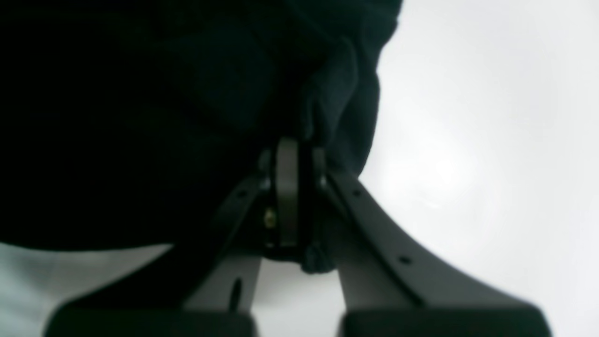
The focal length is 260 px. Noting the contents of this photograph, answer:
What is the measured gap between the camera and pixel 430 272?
54 mm

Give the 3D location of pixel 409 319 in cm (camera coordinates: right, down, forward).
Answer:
(1.6, 2.2, 3.7)

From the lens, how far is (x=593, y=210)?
8.07 inches

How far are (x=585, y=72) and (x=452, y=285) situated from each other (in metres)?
0.27

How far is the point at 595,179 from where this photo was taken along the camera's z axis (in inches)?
8.06

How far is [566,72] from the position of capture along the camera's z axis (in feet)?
0.66

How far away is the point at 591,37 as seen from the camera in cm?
20.2

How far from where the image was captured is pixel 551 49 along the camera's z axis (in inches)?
7.84

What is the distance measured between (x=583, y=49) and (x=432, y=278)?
0.28 meters

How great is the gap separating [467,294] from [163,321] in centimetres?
5.2

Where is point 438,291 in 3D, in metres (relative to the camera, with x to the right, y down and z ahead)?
(0.026, 0.023, 0.048)

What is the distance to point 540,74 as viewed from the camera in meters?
0.20

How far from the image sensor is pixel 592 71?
7.97 inches

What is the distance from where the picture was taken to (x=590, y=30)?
0.20m

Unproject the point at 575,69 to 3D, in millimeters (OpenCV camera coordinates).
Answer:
(221, -80, 201)
